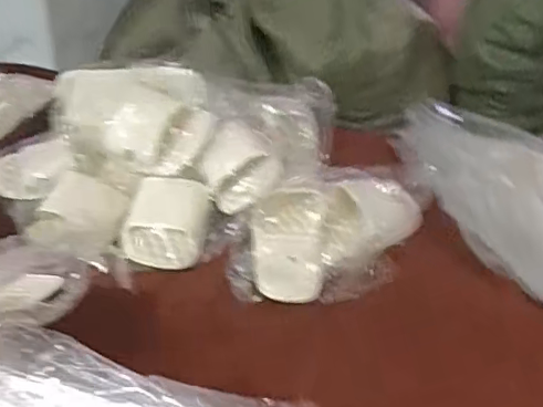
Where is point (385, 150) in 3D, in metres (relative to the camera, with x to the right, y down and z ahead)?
(0.199, -0.092, 1.093)

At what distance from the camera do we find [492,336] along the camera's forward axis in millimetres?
707

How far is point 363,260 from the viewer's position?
79.4 centimetres

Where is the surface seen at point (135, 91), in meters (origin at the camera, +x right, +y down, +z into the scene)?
(-0.198, -0.163, 0.891)

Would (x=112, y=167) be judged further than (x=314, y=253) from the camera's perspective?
Yes

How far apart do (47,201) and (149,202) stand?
5.53 inches

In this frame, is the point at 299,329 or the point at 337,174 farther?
the point at 337,174

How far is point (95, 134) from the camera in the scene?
2.952 feet

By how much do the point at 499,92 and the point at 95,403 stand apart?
1726 millimetres

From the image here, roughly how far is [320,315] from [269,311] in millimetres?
61

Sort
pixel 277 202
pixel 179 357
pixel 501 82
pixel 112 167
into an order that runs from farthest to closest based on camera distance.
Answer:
pixel 501 82 → pixel 112 167 → pixel 277 202 → pixel 179 357

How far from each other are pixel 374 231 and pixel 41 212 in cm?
44.6

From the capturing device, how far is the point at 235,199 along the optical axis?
0.816 metres

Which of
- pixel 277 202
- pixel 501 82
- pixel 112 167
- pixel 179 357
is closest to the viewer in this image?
pixel 179 357

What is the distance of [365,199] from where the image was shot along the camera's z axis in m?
0.833

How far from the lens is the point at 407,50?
205.1 centimetres

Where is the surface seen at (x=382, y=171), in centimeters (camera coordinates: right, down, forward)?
(15.2, -4.3, 85.9)

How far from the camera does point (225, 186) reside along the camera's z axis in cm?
82.8

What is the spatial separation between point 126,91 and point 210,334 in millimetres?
399

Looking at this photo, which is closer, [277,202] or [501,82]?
[277,202]

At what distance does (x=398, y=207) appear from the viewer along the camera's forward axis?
83.6cm

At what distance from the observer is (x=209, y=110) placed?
892 mm

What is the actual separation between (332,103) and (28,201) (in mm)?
494
